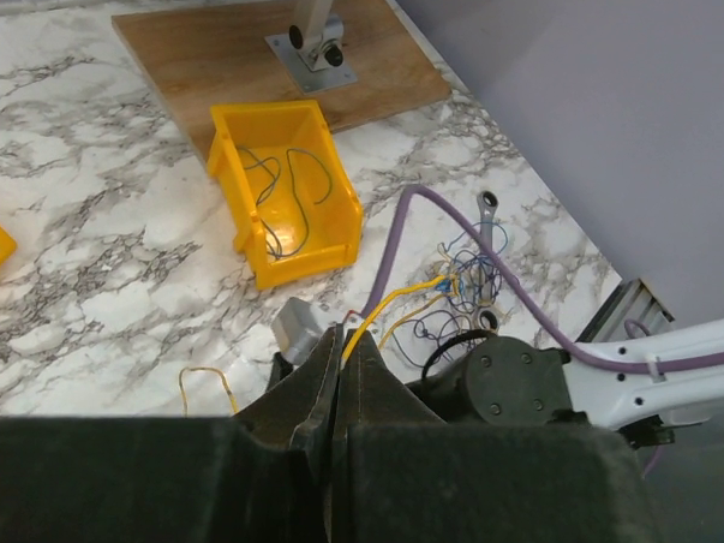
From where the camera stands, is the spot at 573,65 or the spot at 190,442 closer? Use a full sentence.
Checking the spot at 573,65 against the spot at 190,442, the one with less depth is the spot at 190,442.
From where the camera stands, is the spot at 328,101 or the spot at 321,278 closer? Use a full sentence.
Checking the spot at 328,101 against the spot at 321,278, the one with less depth is the spot at 321,278.
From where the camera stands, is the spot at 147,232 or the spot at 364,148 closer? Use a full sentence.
Checking the spot at 147,232 against the spot at 364,148, the one with less depth is the spot at 147,232.
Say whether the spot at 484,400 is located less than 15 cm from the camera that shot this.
no
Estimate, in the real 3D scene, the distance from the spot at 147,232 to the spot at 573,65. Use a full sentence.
A string stretched from the spot at 147,232 to the spot at 573,65 would measure 64.1 cm.
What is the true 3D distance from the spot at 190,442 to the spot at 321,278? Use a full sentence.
A straight line from the spot at 190,442 to the spot at 321,278 would be 50.7 cm long.
